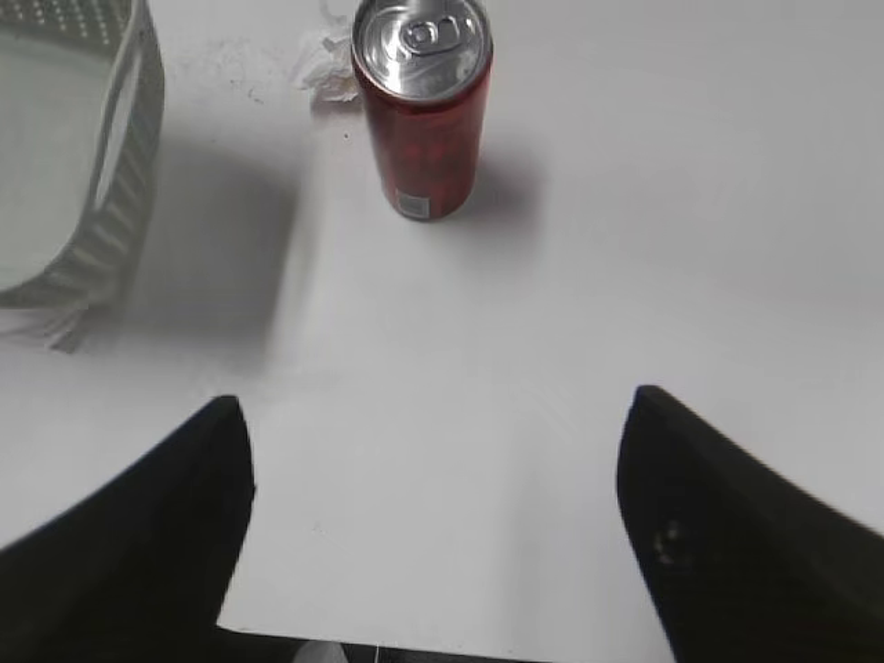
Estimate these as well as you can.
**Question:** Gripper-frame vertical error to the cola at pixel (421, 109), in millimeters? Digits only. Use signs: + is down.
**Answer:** -34

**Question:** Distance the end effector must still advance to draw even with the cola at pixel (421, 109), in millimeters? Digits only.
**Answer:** 170

